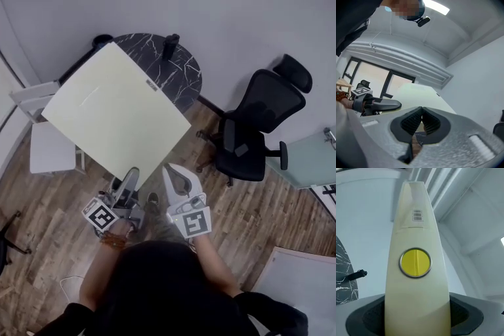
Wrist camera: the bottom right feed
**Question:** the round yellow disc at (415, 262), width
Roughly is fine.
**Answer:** 43 mm.

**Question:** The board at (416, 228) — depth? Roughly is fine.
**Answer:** 118 mm.

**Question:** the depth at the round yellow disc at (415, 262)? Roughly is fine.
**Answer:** 102 mm.

